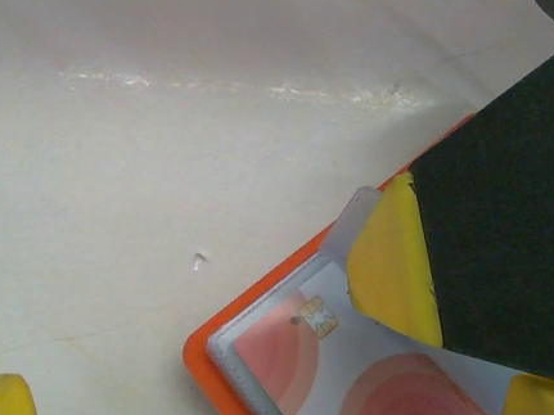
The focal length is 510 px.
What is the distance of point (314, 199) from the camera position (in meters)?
0.185

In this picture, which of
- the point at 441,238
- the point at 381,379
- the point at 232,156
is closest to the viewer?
the point at 441,238

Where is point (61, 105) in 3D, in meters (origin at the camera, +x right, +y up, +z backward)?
(-0.079, 0.037, -0.181)

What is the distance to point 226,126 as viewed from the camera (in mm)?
188

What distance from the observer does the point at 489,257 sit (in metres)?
0.089

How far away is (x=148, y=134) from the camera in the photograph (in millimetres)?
183

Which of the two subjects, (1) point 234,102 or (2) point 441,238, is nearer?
(2) point 441,238

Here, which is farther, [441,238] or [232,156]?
[232,156]

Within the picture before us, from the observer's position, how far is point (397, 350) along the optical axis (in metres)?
0.166

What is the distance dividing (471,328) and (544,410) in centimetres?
1.6

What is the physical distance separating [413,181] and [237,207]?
89mm

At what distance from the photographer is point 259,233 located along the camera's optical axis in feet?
0.587

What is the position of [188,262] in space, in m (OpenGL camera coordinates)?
(-0.031, -0.019, -0.173)

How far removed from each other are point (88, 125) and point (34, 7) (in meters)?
0.054

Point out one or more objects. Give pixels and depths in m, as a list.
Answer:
- card holder (198,356): 0.163 m

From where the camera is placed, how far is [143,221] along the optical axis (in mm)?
175

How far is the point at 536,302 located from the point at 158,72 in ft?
0.502

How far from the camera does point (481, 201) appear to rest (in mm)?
91
